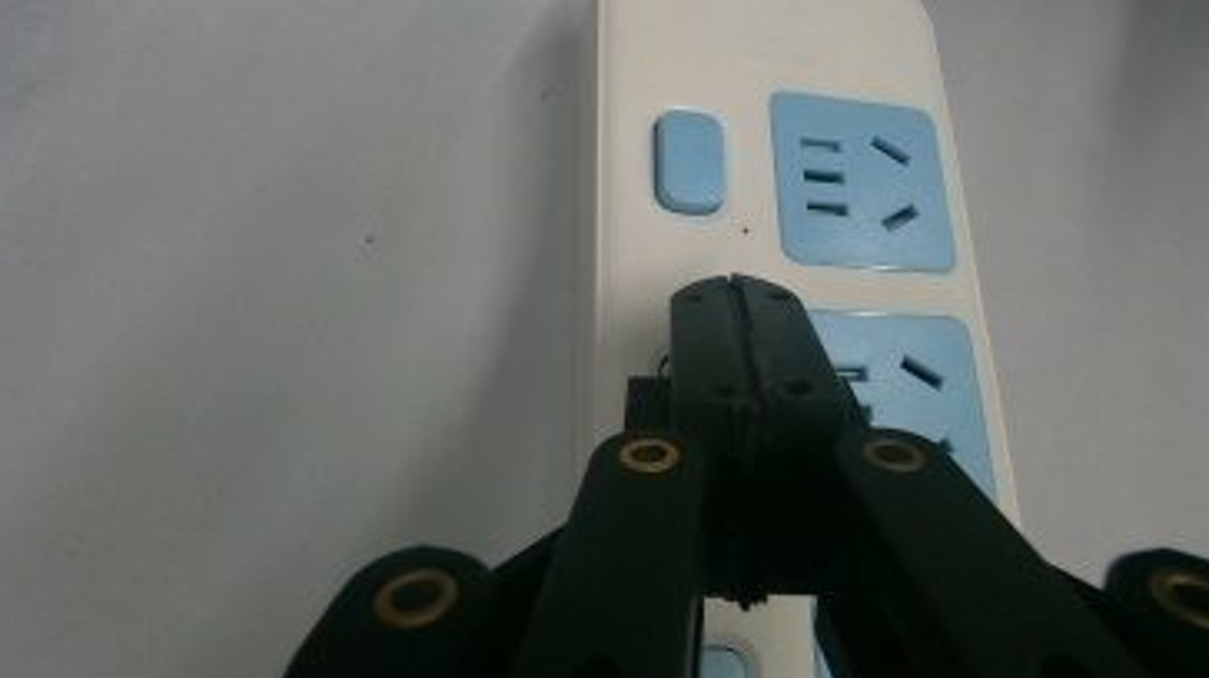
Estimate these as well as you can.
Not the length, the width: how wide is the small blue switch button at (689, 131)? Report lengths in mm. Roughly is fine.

12 mm

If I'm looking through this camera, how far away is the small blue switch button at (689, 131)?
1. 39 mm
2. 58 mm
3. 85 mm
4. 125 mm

4.

